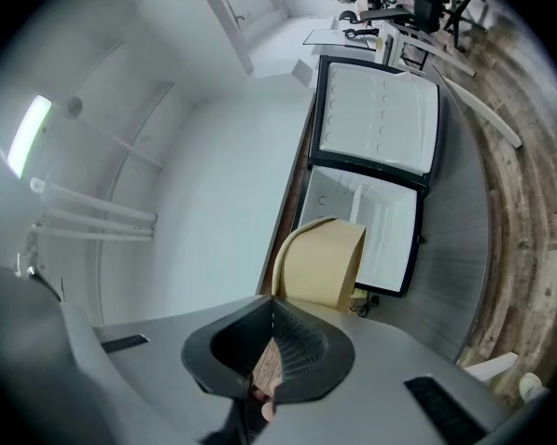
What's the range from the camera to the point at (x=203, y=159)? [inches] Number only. 49.4
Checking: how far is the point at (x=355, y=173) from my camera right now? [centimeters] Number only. 46.4
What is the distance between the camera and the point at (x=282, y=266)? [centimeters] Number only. 10.8
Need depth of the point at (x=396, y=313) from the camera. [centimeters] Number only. 49.3
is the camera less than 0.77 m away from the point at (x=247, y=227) No.
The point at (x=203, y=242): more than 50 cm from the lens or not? Yes.
